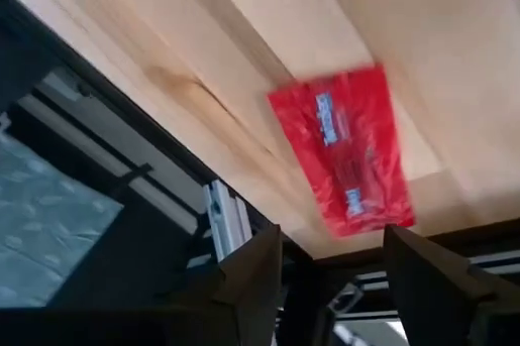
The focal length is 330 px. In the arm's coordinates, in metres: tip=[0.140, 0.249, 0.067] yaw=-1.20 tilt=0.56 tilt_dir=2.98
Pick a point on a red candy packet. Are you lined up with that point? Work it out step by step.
Red candy packet: at (343, 149)
Where the gripper would land: (373, 122)
Error right in the image ≈ -0.011 m
Error up in the image ≈ -0.016 m
Image right, in the arm's axes = (cos(yaw), sin(yaw)) = (cos(-1.20), sin(-1.20)) = (0.362, -0.932)
Image up, in the arm's axes = (-sin(yaw), cos(yaw)) = (0.932, 0.362)
Move = error right × image right + error up × image up = -0.011 × (0.362, -0.932) + (-0.016) × (0.932, 0.362) = (-0.019, 0.004) m
Target = tip + move = (0.140, 0.249) + (-0.019, 0.004) = (0.121, 0.253) m
Distance to move = √((-0.019)² + 0.004²) = 0.019 m
Lined up (within 0.02 m)? 0.019 < 0.02, so yes
